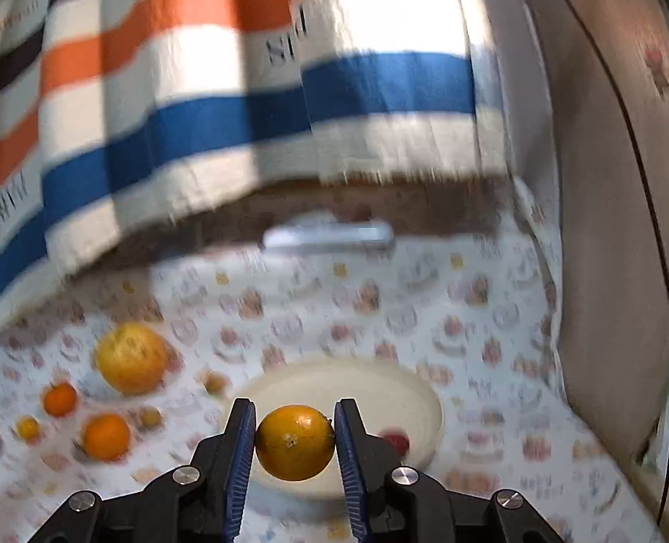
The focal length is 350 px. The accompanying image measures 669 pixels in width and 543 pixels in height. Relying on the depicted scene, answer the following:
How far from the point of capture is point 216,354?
40.6 cm

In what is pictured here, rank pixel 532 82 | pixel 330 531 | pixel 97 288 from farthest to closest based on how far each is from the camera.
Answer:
pixel 97 288 > pixel 532 82 > pixel 330 531

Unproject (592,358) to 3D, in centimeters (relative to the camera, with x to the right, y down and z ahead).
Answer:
(27.5, 7.8, 28.9)

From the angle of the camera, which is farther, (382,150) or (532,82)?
(532,82)

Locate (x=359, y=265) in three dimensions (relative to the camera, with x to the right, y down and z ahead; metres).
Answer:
(0.026, -0.007, 0.377)

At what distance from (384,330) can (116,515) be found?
361 mm

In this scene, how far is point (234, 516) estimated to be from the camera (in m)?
0.06

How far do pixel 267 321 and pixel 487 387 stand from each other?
27.2 cm

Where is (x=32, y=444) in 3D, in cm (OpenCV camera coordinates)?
(-34.0, 18.5, 25.0)

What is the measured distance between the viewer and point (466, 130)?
0.937ft

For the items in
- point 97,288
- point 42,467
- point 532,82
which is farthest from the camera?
point 97,288

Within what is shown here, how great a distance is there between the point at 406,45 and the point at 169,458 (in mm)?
425

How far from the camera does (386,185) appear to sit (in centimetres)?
48.5

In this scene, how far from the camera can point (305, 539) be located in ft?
0.60

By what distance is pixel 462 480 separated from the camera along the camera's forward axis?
0.23 m

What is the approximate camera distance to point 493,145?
275 millimetres

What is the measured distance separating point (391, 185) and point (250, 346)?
289 mm

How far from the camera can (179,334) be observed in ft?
1.33

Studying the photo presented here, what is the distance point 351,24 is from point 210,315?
1.147 ft

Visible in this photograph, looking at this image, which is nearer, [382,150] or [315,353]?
[382,150]

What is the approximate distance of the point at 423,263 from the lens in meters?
0.38

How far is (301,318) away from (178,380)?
175mm

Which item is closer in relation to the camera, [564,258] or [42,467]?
[42,467]
